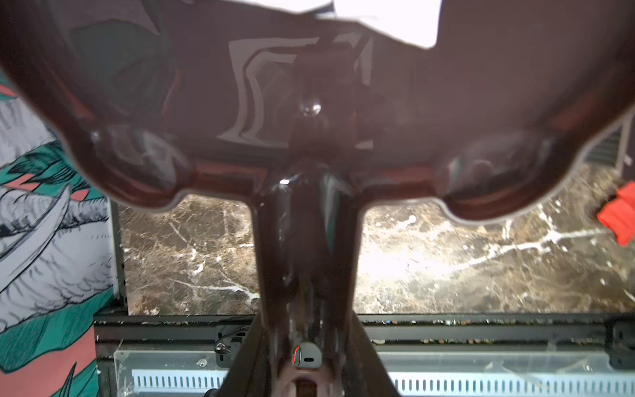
Measured from the camera, the spot at <35, 347> is thirty-three centimetres away.
Measured from the camera, the spot at <30, 134> is thirty-one centimetres away.
Measured from the camera, the spot at <519, 283> is forty centimetres away.
Measured from the camera, the spot at <158, 293> is forty-one centimetres away.
